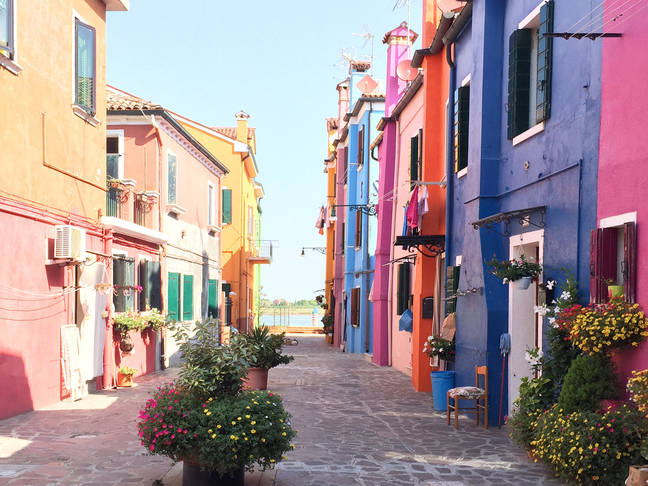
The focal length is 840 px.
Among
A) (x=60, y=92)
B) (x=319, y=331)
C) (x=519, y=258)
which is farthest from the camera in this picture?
(x=319, y=331)

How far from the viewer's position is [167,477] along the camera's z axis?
26.3ft

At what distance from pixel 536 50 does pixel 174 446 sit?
7.21 metres

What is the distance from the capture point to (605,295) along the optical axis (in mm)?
8266

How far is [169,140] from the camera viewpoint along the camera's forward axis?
20817 millimetres

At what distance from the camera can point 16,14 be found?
11380mm

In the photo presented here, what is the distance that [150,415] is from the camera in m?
7.36

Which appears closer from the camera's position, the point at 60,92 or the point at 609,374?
the point at 609,374

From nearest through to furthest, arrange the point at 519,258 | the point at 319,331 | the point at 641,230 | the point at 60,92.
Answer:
the point at 641,230 < the point at 519,258 < the point at 60,92 < the point at 319,331

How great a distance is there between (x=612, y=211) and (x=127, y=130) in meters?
13.5

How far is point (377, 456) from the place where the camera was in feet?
30.8

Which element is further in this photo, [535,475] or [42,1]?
[42,1]

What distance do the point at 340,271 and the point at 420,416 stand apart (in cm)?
2317

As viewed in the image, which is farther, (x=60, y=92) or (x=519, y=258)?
(x=60, y=92)

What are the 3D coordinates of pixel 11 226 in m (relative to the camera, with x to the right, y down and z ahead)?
(-4.31, -0.22, 11.48)

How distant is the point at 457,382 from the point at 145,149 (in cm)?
973

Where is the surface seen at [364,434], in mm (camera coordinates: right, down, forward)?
(524, 2467, 10912)

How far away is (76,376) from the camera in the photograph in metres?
14.0

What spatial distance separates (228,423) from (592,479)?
328cm

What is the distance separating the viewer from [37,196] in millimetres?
12448

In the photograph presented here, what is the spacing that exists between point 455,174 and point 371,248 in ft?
45.1

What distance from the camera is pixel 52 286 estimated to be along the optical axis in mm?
13172

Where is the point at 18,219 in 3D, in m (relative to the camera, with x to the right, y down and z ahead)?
(-4.31, -0.33, 11.74)
